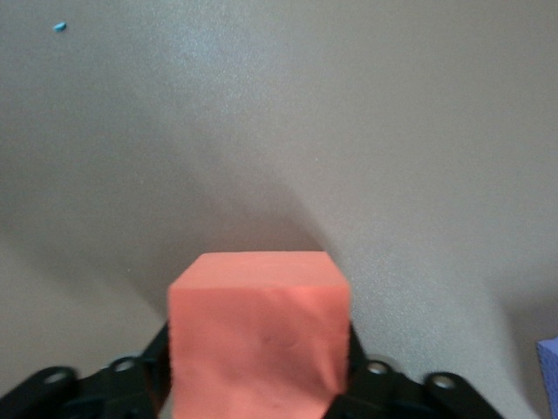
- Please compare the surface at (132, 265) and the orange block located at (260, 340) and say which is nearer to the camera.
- The orange block located at (260, 340).
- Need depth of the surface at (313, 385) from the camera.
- 4.6 in.
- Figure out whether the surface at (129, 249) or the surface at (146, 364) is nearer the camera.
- The surface at (146, 364).
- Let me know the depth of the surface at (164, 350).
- 4.9 in.
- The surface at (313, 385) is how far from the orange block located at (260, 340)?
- 1.0 in.
